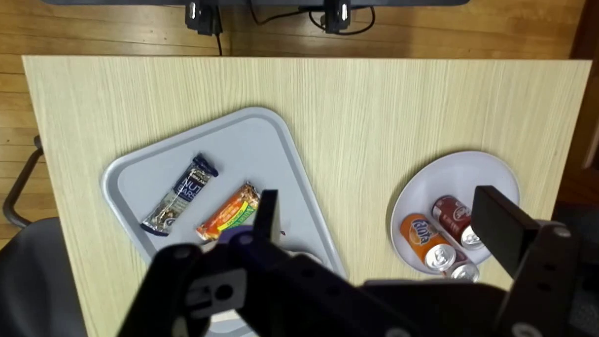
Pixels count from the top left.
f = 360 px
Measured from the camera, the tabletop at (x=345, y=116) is 591 mm away.
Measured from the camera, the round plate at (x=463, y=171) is 658 mm away.
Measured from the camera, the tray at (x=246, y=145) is 582 mm away.
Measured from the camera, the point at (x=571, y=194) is 1339 mm away.
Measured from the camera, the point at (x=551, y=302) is 77 mm away.
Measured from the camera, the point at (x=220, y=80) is 543 mm away.
